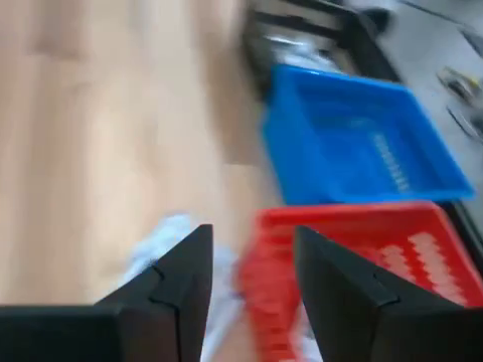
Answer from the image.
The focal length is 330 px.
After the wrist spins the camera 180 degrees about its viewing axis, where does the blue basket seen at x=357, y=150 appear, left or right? Left.
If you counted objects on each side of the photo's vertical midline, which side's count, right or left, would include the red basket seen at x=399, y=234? Right.
